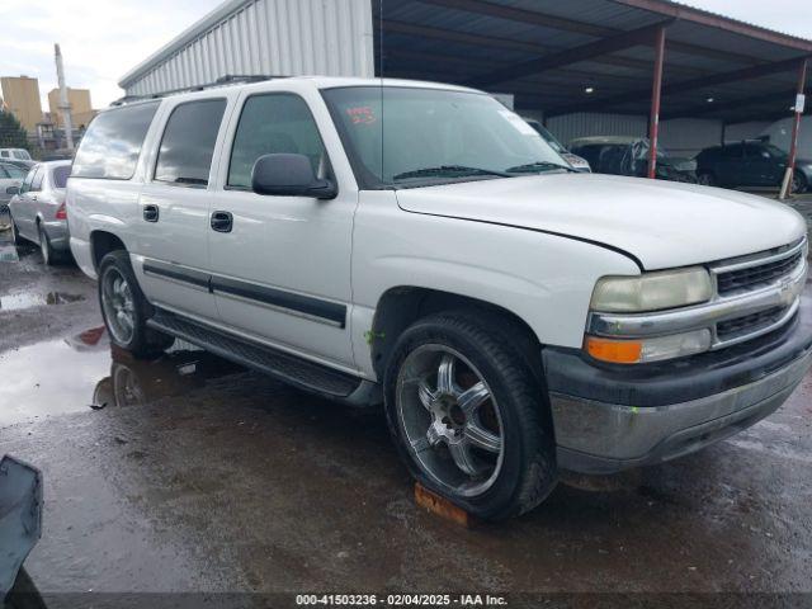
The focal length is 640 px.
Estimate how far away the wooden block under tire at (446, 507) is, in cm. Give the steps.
Endpoints: (413, 491), (472, 526)
True size: about 30.1 cm
Size in the image = sqrt((472 - 413)^2 + (526 - 491)^2) = 69 px
Distance = focal length * true size / size in the image = 640 * 30.1 / 69 = 279.2 cm
